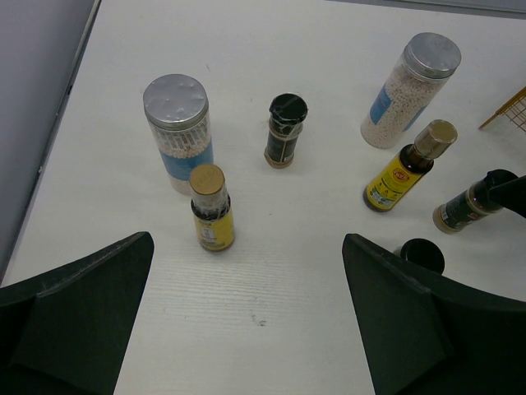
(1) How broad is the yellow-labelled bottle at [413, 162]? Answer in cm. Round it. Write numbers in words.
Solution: Three centimetres.
